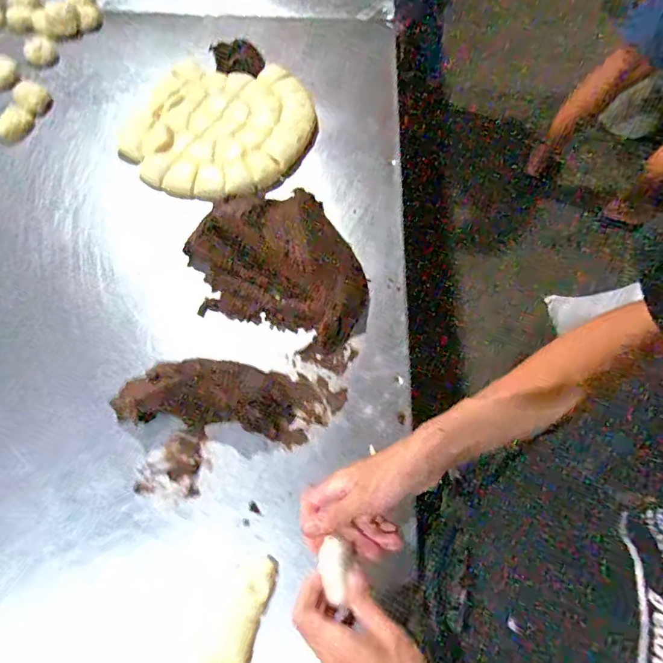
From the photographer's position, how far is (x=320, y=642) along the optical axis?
0.389 m

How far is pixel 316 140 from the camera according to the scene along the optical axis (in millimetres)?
836

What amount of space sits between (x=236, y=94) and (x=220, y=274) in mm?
383

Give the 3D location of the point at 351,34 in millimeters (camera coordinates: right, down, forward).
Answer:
(45, -656, 1065)

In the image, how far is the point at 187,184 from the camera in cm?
79.2

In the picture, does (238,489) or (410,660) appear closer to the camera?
(410,660)

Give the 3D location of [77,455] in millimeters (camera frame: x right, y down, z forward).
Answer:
(-332, 162, 629)

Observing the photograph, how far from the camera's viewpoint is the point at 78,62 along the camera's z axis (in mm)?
910

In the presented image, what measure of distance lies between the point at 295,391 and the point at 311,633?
12.24 inches

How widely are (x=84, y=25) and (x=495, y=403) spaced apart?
3.437 ft

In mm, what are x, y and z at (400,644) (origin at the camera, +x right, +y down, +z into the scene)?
(55, 248, 382)

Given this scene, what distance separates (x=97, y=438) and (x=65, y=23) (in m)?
0.812

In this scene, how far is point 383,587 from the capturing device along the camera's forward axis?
0.417 metres

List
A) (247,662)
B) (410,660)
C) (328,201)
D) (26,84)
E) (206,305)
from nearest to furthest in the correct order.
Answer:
1. (410,660)
2. (247,662)
3. (206,305)
4. (328,201)
5. (26,84)

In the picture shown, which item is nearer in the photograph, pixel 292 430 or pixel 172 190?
pixel 292 430

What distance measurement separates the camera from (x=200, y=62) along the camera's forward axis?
88.2 centimetres

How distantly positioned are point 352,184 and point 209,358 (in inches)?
15.36

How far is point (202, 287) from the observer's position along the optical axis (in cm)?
72.3

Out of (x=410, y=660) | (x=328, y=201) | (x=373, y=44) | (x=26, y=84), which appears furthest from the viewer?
(x=373, y=44)

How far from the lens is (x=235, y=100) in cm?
87.0

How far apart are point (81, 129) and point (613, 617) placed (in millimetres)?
974

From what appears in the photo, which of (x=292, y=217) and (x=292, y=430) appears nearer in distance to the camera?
(x=292, y=430)

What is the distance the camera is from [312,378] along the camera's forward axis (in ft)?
2.178
